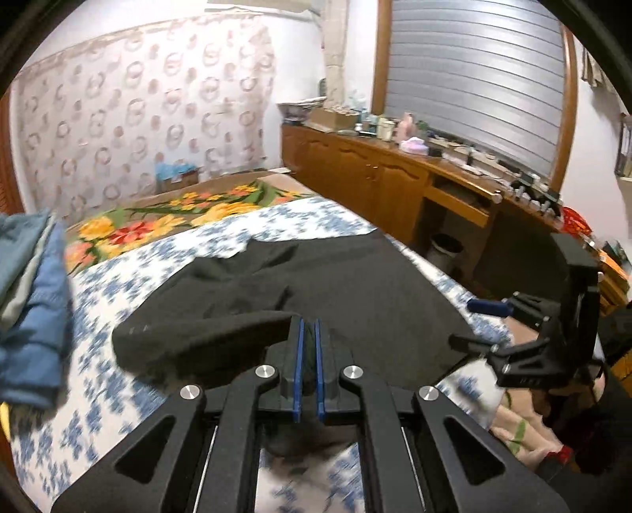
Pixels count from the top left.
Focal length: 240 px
Operator: how much further is pixel (257, 88) than pixel (370, 265) from the cam
[m] Number only.
Robot: 1.297
Operator: Quick one: pixel (239, 130) or pixel (463, 113), which is farther out from the camera?
Robot: pixel (239, 130)
Operator: From the camera, how far is pixel (463, 358)? [m] Number only.
Robot: 0.213
Operator: Pixel (476, 202) or pixel (273, 156), which one's closer?
Robot: pixel (476, 202)
